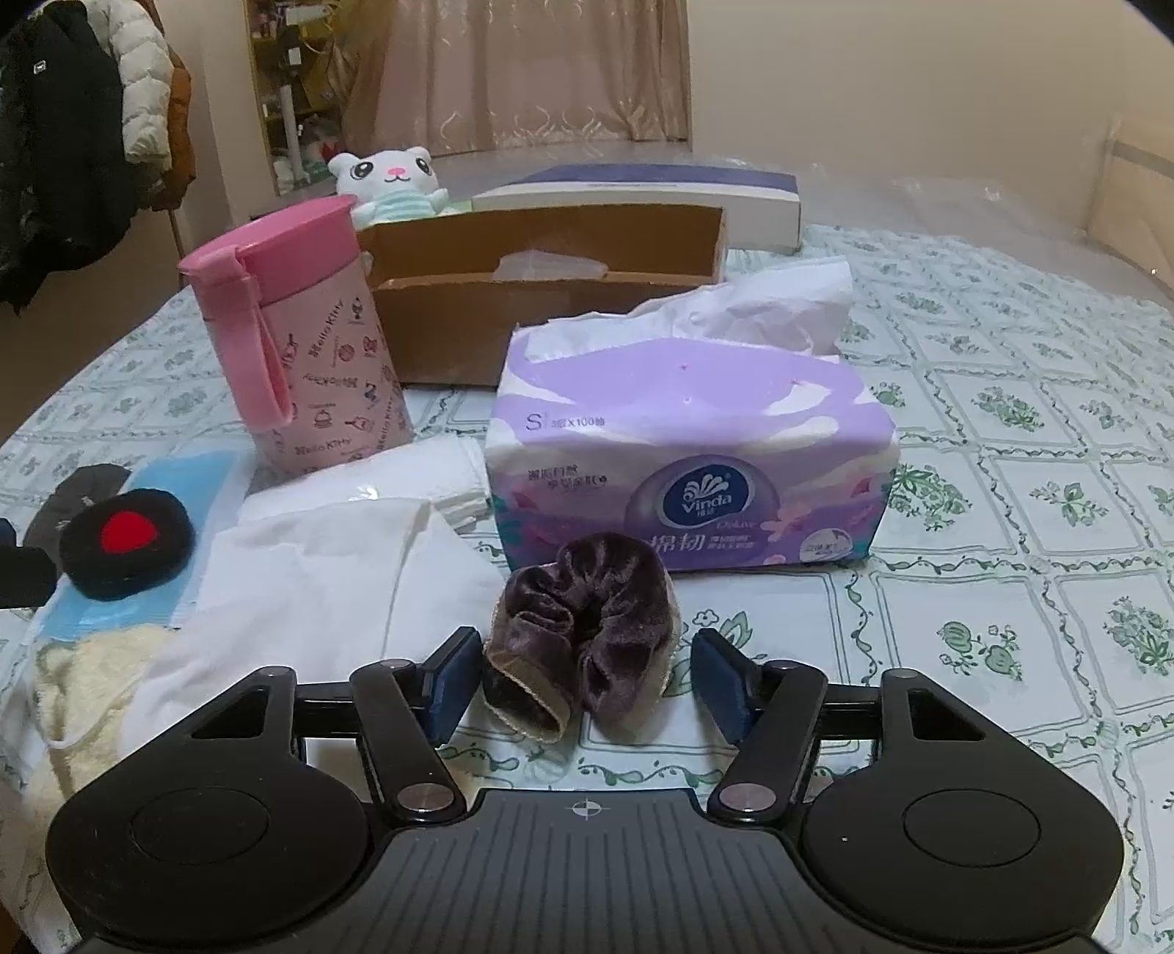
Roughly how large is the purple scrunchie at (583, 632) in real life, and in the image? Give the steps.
Physical size ≈ 5.8 cm
Edge pixels: (557, 738), (609, 533)
Apparent size = sqrt((609 - 557)^2 + (738 - 533)^2) = 211 px
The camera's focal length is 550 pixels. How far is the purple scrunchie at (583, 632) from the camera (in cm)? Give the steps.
Distance = focal length * physical size / apparent size = 550 * 5.8 / 211 = 15.1 cm
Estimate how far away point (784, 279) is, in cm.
18.5
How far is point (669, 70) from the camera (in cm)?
145.3
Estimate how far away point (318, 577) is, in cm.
16.8
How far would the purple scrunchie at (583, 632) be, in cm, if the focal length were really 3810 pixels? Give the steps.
Distance = focal length * physical size / apparent size = 3810 * 5.8 / 211 = 104.7 cm
